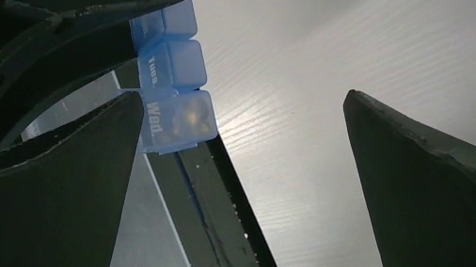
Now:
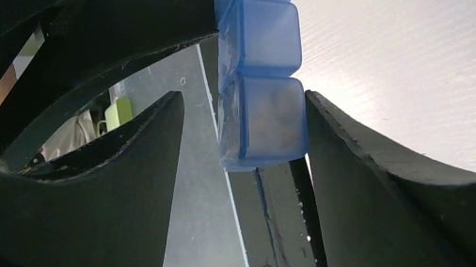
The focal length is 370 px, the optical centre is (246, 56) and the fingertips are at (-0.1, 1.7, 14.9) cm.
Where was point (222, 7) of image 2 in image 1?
[142, 40]
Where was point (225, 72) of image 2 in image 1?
[151, 88]
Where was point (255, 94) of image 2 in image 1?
[175, 103]
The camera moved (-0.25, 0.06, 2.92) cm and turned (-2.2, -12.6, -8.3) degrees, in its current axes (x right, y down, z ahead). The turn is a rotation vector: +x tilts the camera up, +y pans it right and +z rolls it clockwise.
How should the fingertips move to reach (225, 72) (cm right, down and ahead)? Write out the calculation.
In image 1: (151, 88)
Lens distortion: small
With the camera's turn undone = (151, 88) rotated by (2.2, 12.6, 8.3) degrees = (232, 65)
Shift in x = 232 - 225 = 7 px, too small to triangulate
Depth by eye: about 14.3 cm
Right of the camera = (x - centre x) * depth / focal length = (225 - 246) * 14.3 / 370 = -0.8 cm
Down from the camera = (y - centre y) * depth / focal length = (72 - 56) * 14.3 / 370 = 0.6 cm
Offset = (right, down, depth) - fingertips = (-0.8, 0.6, 14.3) - (-0.1, 1.7, 14.9) = (-0.7, -1.1, -0.6) cm
Between the fingers? maybe
